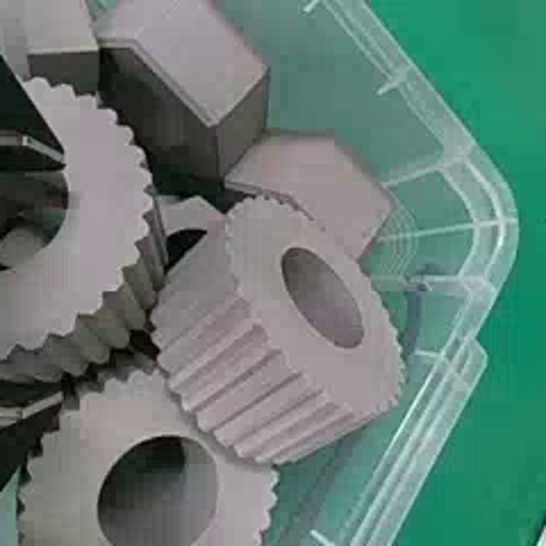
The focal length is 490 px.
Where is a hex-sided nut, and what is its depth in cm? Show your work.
Pixel: (299, 167)
Opposite edges: (252, 146), (383, 219)
Span in pixels = sqrt((383 - 252)^2 + (219 - 146)^2) = 150 px
True span: about 8.4 cm
Distance = focal length * true span / span in pixels = 490 * 8.4 / 150 = 27.4 cm
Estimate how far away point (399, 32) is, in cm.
40.7
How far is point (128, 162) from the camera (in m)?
0.165
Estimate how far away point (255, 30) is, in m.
0.240
